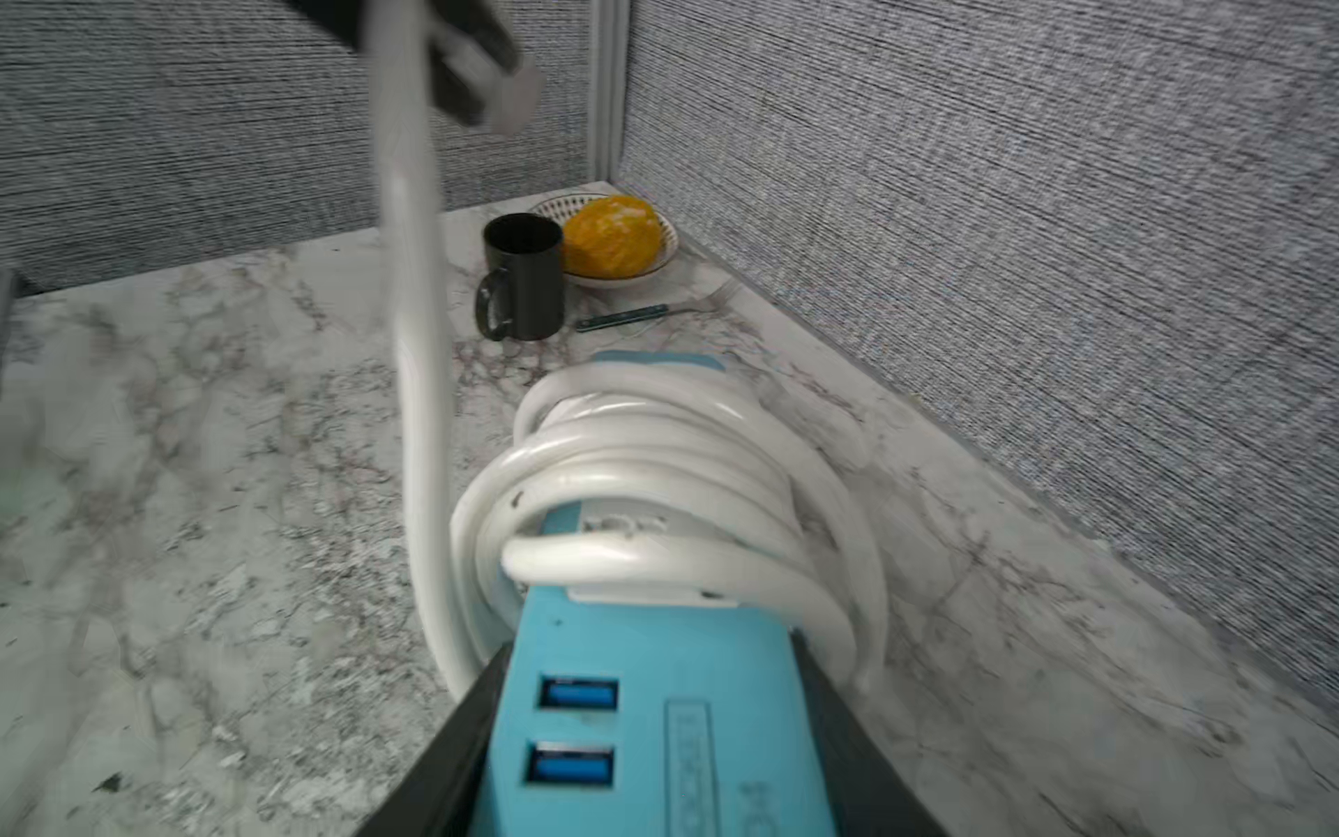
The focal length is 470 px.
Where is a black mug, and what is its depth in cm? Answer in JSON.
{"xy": [523, 286], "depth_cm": 48.6}
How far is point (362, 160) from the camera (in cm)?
64.4
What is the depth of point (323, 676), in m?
0.288
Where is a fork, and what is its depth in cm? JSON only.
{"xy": [718, 298], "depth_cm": 62.4}
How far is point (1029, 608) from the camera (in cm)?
37.7
